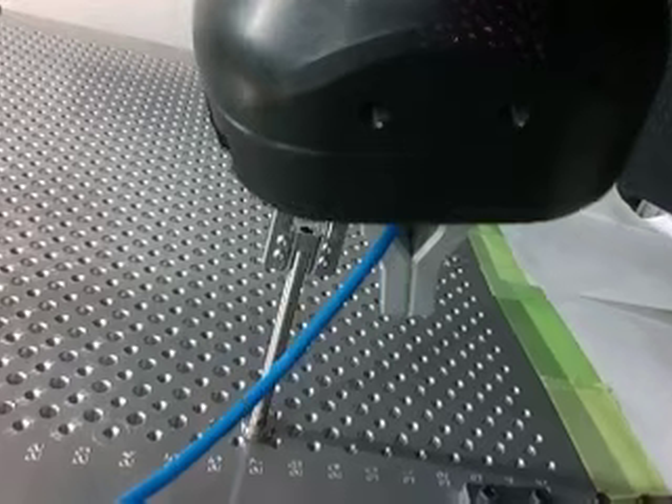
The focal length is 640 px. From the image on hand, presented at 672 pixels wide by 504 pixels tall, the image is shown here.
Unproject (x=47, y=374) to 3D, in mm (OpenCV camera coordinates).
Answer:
(-147, 63, 331)

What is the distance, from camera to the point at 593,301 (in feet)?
1.781

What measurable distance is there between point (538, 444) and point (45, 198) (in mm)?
375

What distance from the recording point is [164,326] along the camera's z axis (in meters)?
0.383

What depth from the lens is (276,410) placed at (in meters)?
0.347

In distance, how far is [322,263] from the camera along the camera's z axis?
0.285 m

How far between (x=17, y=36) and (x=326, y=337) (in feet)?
1.817

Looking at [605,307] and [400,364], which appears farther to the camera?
[605,307]

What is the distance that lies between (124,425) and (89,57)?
0.540 metres

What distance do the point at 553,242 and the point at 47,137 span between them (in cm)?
47.7

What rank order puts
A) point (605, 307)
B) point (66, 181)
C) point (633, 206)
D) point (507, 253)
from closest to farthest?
point (66, 181), point (605, 307), point (507, 253), point (633, 206)

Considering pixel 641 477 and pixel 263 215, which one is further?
pixel 263 215

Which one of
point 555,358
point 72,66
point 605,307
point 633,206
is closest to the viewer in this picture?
point 555,358

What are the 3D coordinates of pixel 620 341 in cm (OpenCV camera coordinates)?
(22.6, 7.1, 49.9)

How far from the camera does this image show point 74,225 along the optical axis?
17.67 inches

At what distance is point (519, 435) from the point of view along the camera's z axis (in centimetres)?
37.7

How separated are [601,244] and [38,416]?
0.572m

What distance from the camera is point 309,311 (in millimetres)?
430

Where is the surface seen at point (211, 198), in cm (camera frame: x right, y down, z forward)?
(-10.2, -4.4, 52.9)

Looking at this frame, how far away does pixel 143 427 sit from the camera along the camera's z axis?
0.317m

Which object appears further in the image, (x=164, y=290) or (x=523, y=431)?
(x=164, y=290)

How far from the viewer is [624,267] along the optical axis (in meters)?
0.636

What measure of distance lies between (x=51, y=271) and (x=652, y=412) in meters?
0.404
